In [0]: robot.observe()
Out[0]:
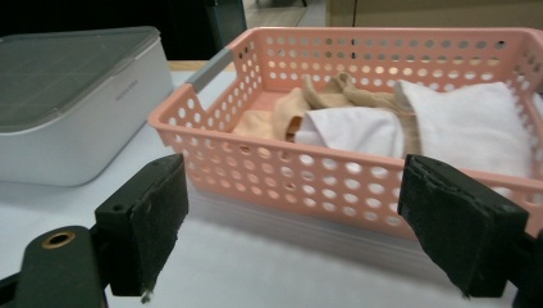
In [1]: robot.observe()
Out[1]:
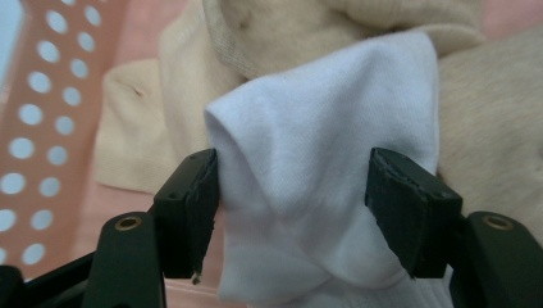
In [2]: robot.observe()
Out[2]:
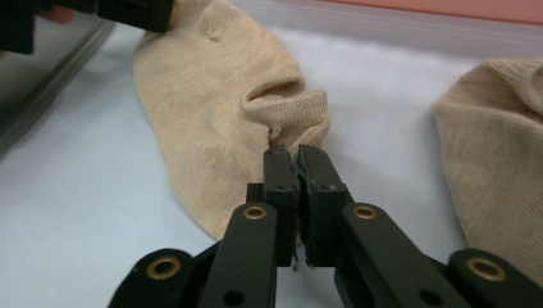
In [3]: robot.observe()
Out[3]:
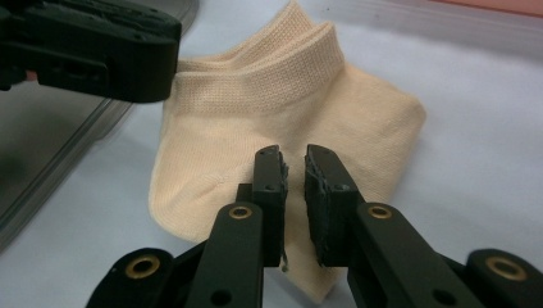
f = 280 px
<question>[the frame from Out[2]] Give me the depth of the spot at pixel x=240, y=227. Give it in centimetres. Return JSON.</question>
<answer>{"estimate_cm": 6.3}</answer>
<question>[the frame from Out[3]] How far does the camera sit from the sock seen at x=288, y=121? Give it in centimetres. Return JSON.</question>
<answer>{"estimate_cm": 9.5}</answer>
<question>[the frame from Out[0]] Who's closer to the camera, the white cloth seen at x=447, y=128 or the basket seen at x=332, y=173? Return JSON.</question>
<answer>{"estimate": "basket"}</answer>
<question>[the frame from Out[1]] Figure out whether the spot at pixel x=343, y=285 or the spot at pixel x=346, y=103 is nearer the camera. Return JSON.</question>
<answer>{"estimate": "spot at pixel x=346, y=103"}</answer>
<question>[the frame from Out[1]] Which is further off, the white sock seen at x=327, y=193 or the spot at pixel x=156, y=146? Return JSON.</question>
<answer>{"estimate": "spot at pixel x=156, y=146"}</answer>
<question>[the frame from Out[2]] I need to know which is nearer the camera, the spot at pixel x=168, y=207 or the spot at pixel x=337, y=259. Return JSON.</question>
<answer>{"estimate": "spot at pixel x=337, y=259"}</answer>
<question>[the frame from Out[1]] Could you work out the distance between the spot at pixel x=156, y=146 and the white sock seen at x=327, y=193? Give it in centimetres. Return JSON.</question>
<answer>{"estimate_cm": 8.8}</answer>
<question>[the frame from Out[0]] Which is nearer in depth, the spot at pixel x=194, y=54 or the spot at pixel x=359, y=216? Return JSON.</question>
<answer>{"estimate": "spot at pixel x=359, y=216"}</answer>
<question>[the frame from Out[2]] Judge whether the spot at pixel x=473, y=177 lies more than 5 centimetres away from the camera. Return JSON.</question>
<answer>{"estimate": true}</answer>
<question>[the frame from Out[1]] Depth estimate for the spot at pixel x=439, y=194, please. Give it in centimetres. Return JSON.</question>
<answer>{"estimate_cm": 6.3}</answer>
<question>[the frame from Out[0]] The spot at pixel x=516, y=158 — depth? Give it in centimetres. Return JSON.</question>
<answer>{"estimate_cm": 19.7}</answer>
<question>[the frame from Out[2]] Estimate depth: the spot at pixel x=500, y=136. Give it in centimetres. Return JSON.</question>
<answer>{"estimate_cm": 8.4}</answer>
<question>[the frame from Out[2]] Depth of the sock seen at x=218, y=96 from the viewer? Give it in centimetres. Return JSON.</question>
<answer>{"estimate_cm": 13.6}</answer>
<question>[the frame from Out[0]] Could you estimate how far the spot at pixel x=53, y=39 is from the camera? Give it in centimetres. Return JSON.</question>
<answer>{"estimate_cm": 45.2}</answer>
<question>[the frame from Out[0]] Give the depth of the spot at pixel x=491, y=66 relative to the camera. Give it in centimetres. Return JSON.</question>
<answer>{"estimate_cm": 27.7}</answer>
